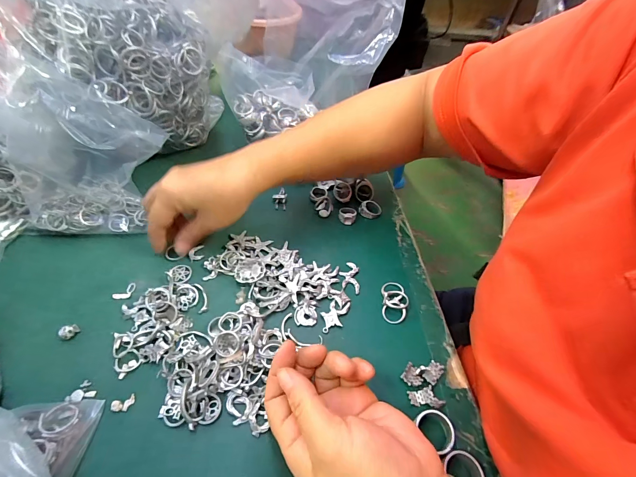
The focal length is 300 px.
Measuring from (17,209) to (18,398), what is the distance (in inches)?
7.96

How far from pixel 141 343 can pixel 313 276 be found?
0.161 meters

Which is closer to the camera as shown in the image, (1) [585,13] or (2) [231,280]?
(1) [585,13]

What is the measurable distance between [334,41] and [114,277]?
35.1cm

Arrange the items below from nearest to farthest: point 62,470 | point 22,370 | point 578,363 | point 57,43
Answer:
point 578,363, point 62,470, point 22,370, point 57,43

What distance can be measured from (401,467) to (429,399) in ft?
0.326

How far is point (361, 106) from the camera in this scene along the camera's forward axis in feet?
0.954

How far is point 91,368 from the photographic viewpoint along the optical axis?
24.6cm

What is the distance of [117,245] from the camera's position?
12.68 inches

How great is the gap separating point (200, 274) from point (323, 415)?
194mm

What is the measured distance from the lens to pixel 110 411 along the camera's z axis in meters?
0.229

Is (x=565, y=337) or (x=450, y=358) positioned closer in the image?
(x=565, y=337)

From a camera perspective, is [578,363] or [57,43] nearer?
[578,363]

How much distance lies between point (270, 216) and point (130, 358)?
195 millimetres

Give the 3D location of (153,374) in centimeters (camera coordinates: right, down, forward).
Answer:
(-13.3, 11.1, 24.6)

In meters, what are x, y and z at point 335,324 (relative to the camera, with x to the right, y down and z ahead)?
(0.016, 0.080, 0.281)

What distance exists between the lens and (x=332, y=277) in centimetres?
31.2

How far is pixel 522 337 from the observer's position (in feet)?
0.679

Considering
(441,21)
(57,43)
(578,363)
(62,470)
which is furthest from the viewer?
(441,21)

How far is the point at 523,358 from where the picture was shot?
7.97 inches

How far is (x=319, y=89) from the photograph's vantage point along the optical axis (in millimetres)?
435

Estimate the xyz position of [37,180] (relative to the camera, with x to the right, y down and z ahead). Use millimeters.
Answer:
(-306, -63, 332)

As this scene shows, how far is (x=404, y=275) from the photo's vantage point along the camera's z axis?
1.062 ft
